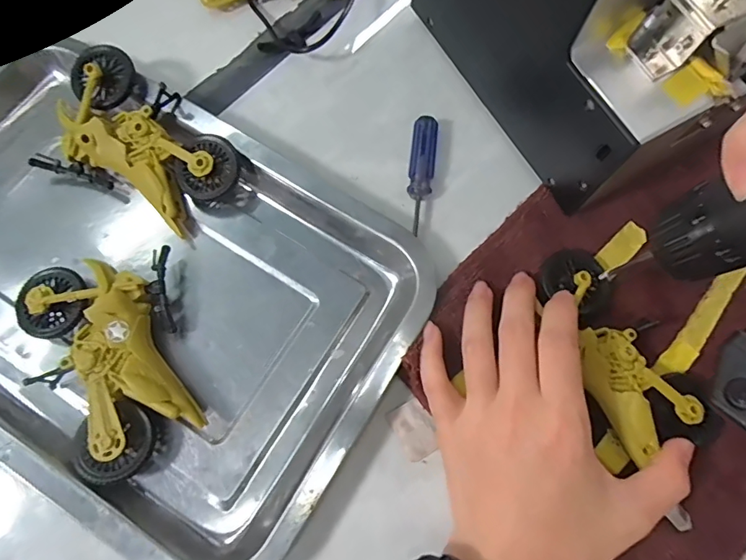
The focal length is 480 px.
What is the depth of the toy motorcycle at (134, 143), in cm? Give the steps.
Edge pixels: (58, 103), (233, 187)
True size ~ 11.4 cm
Size in pixels = sqrt((233 - 58)**2 + (187 - 103)**2) = 194 px
Distance = focal length * true size / size in pixels = 480 * 11.4 / 194 = 28.2 cm
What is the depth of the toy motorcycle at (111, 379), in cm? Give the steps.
Edge pixels: (85, 259), (132, 475)
True size ~ 11.5 cm
Size in pixels = sqrt((132 - 85)**2 + (475 - 259)**2) = 221 px
Distance = focal length * true size / size in pixels = 480 * 11.5 / 221 = 25.0 cm
